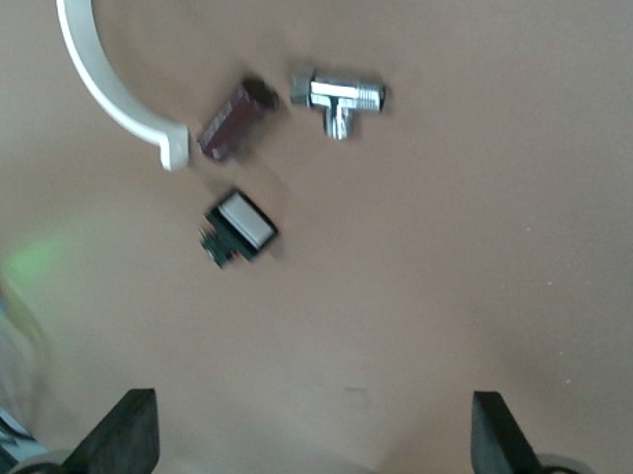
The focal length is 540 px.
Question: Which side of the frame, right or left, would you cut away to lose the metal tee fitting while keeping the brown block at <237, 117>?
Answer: right

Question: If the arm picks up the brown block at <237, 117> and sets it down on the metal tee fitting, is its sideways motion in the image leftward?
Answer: no

